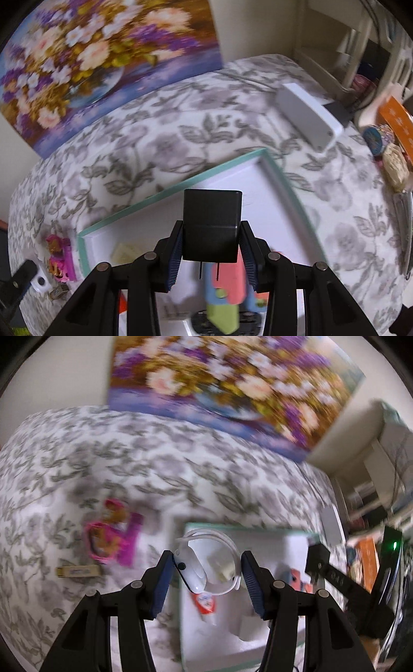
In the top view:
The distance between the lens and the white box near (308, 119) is 19.2 cm.
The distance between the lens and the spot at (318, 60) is 29.8 cm.
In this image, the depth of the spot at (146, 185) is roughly 22.3 cm.
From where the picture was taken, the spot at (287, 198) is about 17.1 cm away.
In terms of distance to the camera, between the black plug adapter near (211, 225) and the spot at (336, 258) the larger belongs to the spot at (336, 258).
